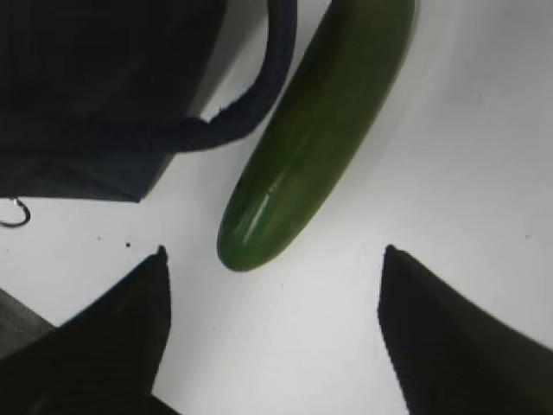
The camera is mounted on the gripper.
Query: how far forward must the claw go to be level with the cucumber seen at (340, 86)
Result: about 112 millimeters
Query: What's the horizontal offset of the cucumber from the tool tip in this view?
Result: right 35 millimeters
